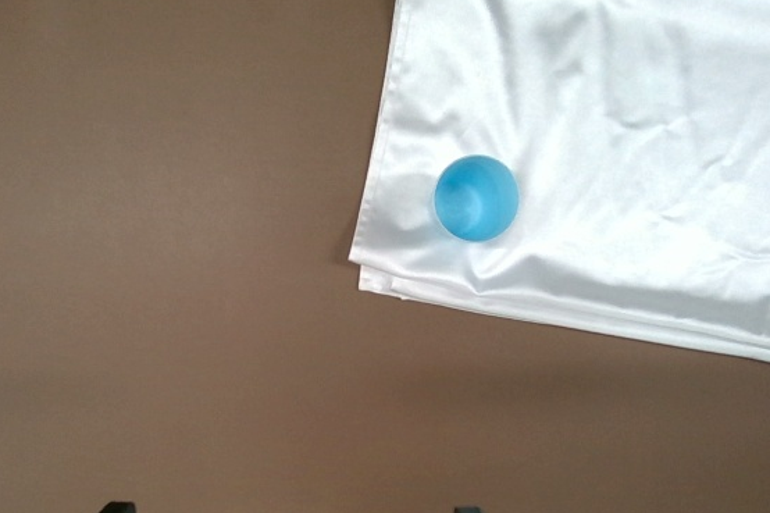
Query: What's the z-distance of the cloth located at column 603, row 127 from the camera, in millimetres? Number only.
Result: 533
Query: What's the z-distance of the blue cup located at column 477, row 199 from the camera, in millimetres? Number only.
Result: 480
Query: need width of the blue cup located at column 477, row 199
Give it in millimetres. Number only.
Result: 73
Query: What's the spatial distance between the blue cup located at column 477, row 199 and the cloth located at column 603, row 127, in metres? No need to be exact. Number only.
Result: 0.17
